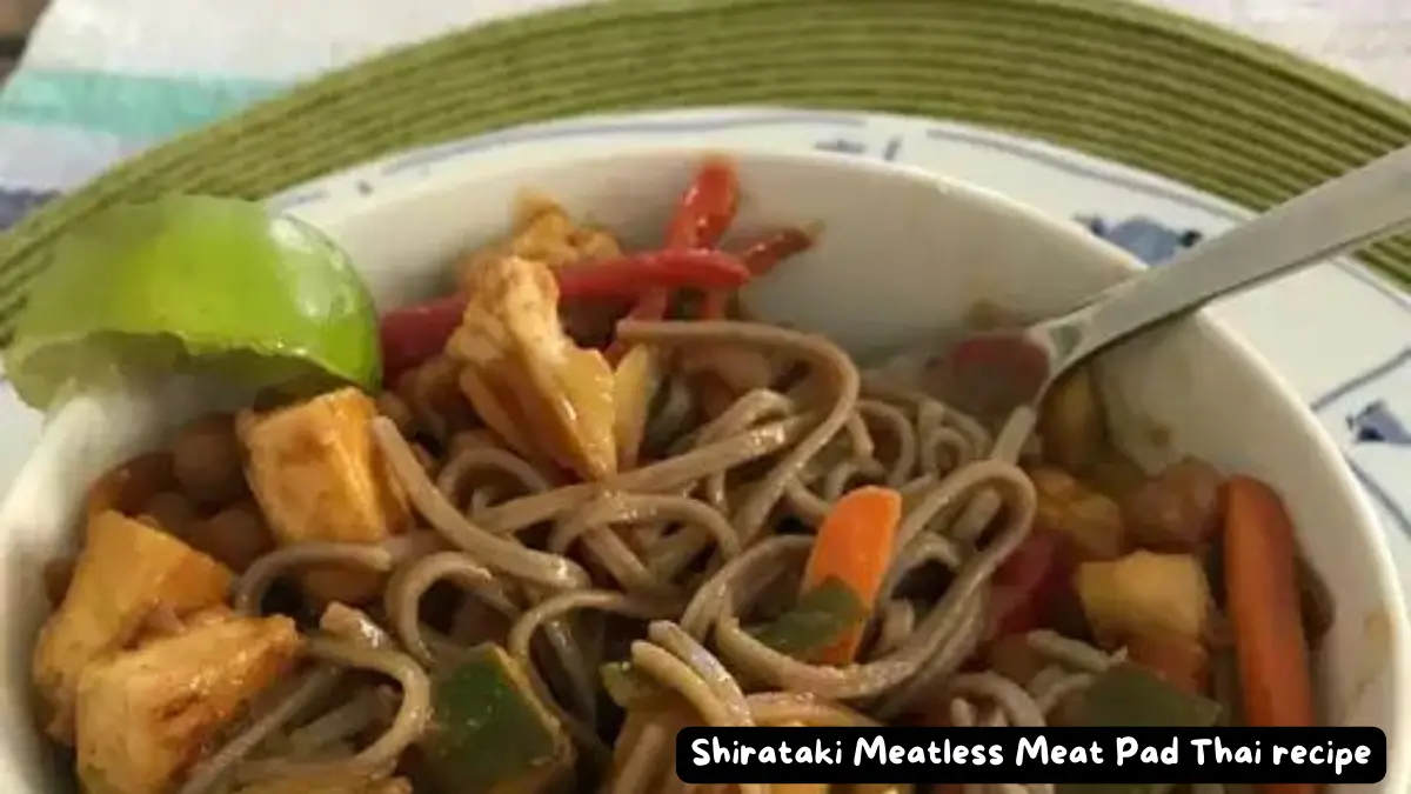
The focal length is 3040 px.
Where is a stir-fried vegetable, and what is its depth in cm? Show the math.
Position in the image: (573, 286)
Opposite edges: (381, 337), (734, 258)
Span in pixels = √((734 - 381)² + (337 - 258)²) = 362 px
Real span ≈ 4.7 cm
Distance from the camera = focal length × real span / span in pixels = 3040 × 4.7 / 362 = 39.5 cm
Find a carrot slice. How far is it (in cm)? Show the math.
Position in the image: (1265, 612)
Opposite edges: (1246, 476), (1291, 793)
Span in pixels = √((1291 - 1246)² + (793 - 476)²) = 320 px
Real span ≈ 3.8 cm
Distance from the camera = focal length × real span / span in pixels = 3040 × 3.8 / 320 = 36.1 cm
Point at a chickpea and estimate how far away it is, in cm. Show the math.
Position in the image: (209, 461)
Opposite edges: (202, 419), (218, 505)
Span in pixels = √((218 - 202)² + (505 - 419)²) = 87 px
Real span ≈ 1.1 cm
Distance from the camera = focal length × real span / span in pixels = 3040 × 1.1 / 87 = 38.4 cm
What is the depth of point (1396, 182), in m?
0.35
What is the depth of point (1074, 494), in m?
0.39
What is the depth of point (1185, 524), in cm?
37.5
